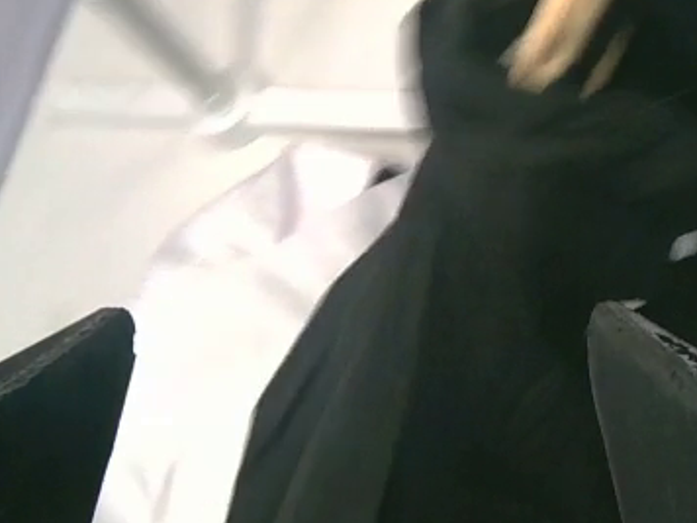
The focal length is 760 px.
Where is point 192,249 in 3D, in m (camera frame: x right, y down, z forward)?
(-0.097, -0.008, 0.485)

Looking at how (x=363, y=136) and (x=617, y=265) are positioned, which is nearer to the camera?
(x=617, y=265)

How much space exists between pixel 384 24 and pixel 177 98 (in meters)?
0.177

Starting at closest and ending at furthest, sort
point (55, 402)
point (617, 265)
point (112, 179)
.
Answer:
point (55, 402), point (617, 265), point (112, 179)

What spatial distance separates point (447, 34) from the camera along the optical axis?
204 mm

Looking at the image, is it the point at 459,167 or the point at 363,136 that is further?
the point at 363,136

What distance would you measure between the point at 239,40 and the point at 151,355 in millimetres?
292

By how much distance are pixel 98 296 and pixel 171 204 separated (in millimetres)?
90

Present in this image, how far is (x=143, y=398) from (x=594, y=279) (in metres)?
0.296

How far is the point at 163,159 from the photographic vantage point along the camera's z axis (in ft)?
2.037

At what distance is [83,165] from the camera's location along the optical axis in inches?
25.77

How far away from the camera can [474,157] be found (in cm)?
21.2

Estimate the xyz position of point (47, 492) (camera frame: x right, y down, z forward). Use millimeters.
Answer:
(-43, 33, 116)

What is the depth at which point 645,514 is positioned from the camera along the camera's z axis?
0.386 ft

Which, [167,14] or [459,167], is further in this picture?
[167,14]

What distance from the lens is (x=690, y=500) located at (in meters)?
0.099

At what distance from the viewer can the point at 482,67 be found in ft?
0.663

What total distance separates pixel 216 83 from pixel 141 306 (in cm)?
17.8

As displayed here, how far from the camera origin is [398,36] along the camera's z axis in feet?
1.843

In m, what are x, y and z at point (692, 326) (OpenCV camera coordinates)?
(0.162, 0.031, 0.351)

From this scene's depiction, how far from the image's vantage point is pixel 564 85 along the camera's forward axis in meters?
0.201

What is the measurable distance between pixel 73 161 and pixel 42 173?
34 mm

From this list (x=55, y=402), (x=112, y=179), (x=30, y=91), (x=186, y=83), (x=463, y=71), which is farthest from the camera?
(x=30, y=91)
